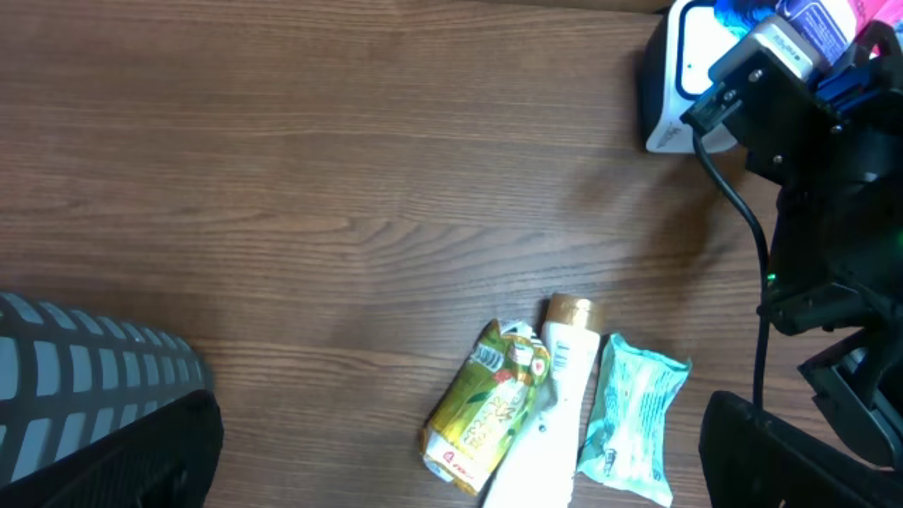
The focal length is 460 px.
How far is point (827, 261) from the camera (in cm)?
23.4
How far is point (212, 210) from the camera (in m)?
0.44
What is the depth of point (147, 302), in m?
0.42
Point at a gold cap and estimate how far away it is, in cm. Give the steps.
Location: (574, 311)
Opposite edges: (550, 305), (603, 319)
Apparent size = √((603 - 550)² + (319 - 305)²) = 55 px
Actual size ≈ 4.6 cm
Distance = focal length × actual size / apparent size = 460 × 4.6 / 55 = 38.5 cm
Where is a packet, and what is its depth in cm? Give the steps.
Location: (474, 424)
Opposite edges: (442, 477), (531, 330)
Apparent size = √((531 - 442)² + (477 - 330)²) = 172 px
Actual size ≈ 13.6 cm
Distance = focal length × actual size / apparent size = 460 × 13.6 / 172 = 36.4 cm
